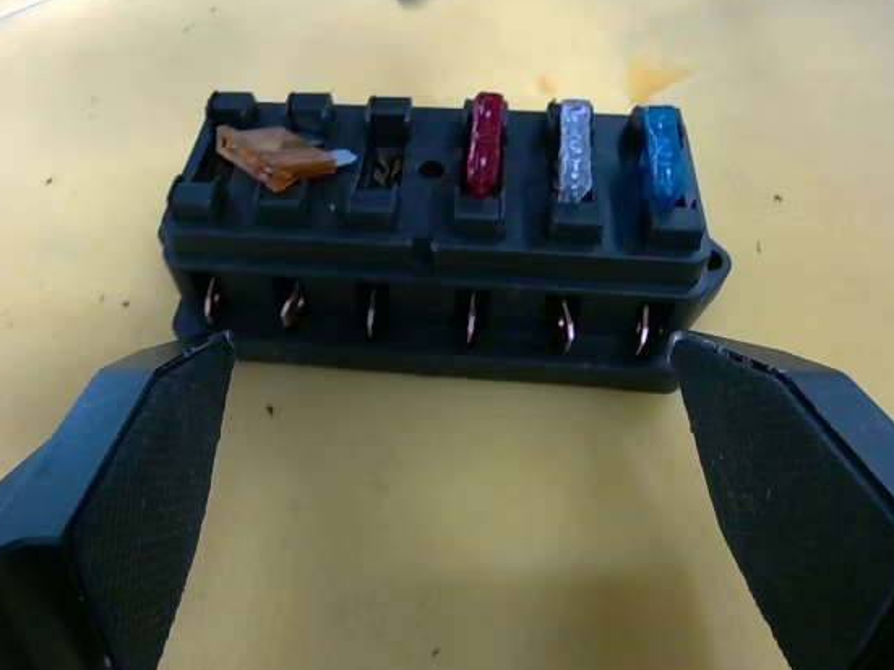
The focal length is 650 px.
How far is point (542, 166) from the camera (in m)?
0.115
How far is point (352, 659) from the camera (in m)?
0.095
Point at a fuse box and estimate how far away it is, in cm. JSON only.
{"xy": [492, 242], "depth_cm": 10.5}
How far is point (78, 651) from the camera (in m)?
0.061
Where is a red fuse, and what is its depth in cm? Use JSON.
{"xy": [489, 107], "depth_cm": 11.3}
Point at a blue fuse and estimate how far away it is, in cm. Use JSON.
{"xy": [661, 164], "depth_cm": 10.4}
